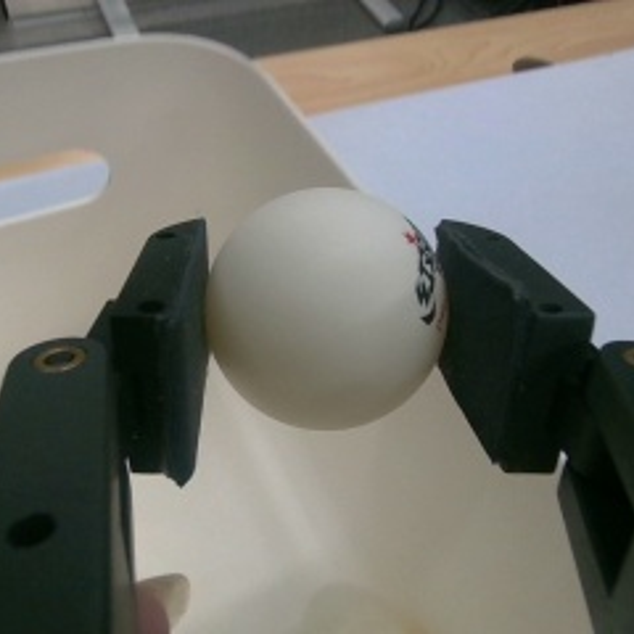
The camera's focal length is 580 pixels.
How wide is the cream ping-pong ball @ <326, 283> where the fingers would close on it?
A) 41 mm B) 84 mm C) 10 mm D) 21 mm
A
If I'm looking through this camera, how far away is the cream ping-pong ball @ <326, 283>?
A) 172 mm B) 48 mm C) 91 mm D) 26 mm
C
